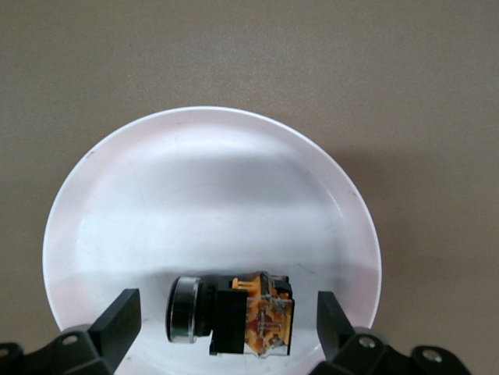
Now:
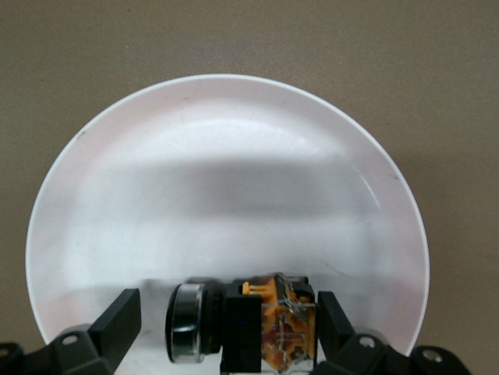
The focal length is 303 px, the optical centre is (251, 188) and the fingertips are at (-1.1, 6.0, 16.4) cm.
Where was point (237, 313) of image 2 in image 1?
[226, 304]
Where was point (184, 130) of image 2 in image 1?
[177, 148]
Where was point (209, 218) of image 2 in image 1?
[199, 223]
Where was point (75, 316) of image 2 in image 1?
[82, 304]
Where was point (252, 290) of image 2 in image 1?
[240, 285]
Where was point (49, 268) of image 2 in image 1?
[61, 263]
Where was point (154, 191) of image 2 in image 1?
[152, 199]
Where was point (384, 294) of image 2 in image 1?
[346, 288]
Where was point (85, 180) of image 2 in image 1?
[92, 190]
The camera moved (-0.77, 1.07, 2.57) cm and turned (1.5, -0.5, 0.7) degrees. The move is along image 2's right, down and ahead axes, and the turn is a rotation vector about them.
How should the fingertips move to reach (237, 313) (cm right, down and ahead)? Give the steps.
In image 1: (226, 304)
Lens distortion: small
With the camera's turn undone = (226, 304) rotated by (-1.5, 0.5, -0.7) degrees = (230, 313)
Shift in x = 230 - 237 = -7 px, too small to triangulate
Depth by eye ~ 13.2 cm
Right of the camera = (x - centre x) * depth / focal length = (237 - 251) * 13.2 / 303 = -0.6 cm
Down from the camera = (y - centre y) * depth / focal length = (313 - 188) * 13.2 / 303 = 5.4 cm
From the fingertips = (right, down, depth) - fingertips = (-0.6, 5.4, 13.2) - (-1.1, 6.0, 16.4) = (0.5, -0.6, -3.2) cm
Would the fingertips close on that exact spot? maybe
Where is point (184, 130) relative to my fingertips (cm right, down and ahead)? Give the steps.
In image 1: (177, 148)
Lens distortion: small
With the camera's turn undone = (177, 148) rotated by (-1.5, 0.5, -0.7) degrees = (180, 157)
Shift in y = 157 - 130 = 27 px
Pixels from centre = 157 - 188 = -31 px
Depth = (focal length * move down - pixels from centre * move ahead) / shift = (303 * 1.07 - (-31) * 2.57) / 27 = (324.21 - (-79.67)) / 27 = 403.88 / 27 = 15.0 cm
Right of the camera = (x - centre x) * depth / focal length = (184 - 251) * 15.0 / 303 = -3.3 cm
Down from the camera = (y - centre y) * depth / focal length = (130 - 188) * 15.0 / 303 = -2.9 cm
From the fingertips = (right, down, depth) - fingertips = (-3.3, -2.9, 15.0) - (-1.1, 6.0, 16.4) = (-2.2, -8.9, -1.4) cm
Would the fingertips close on that exact spot? no
